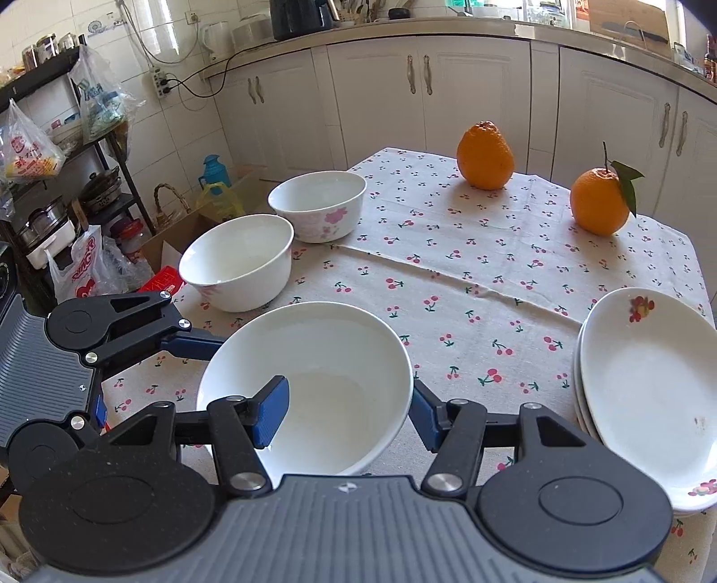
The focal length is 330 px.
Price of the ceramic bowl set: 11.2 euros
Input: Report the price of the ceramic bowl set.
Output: 11.2 euros
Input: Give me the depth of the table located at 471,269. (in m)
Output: 0.302 meters
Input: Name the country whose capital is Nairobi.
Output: Kenya
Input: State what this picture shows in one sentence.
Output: A black and grey robot gripper holds a white bowl over a table with a cherry-patterned cloth in a kitchen.
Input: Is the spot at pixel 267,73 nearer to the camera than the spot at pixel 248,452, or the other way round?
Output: the spot at pixel 248,452
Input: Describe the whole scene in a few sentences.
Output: A table covered with a cherry-print cloth holds white bowls, a stack of white plates and two oranges, one with a green leaf. Black robotic grippers reach in from the left and the bottom, and a white bowl sits between the jaws of the nearest one. White cabinets and a countertop line the back of the kitchen, with a cluttered dark shelf rack on the left.
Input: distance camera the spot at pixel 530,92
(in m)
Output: 0.721 meters
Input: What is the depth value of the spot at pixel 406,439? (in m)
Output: 0.192 meters
